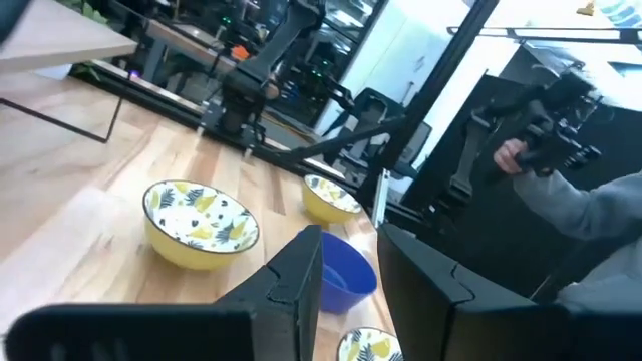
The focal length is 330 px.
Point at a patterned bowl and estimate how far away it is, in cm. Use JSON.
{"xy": [202, 229], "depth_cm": 39.0}
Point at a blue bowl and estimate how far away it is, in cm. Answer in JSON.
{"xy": [348, 270], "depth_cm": 47.1}
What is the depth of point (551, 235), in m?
2.16
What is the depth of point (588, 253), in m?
1.94
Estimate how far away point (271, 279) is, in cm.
6.7
